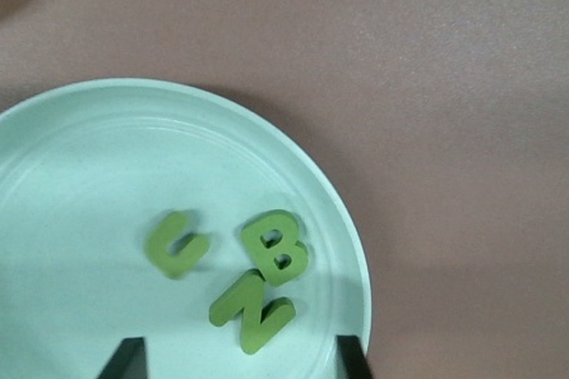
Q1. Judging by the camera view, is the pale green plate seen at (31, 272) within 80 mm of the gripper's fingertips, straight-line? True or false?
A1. false

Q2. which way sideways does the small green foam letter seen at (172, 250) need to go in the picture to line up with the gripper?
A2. right

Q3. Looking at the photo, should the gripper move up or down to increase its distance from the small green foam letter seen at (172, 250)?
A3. down

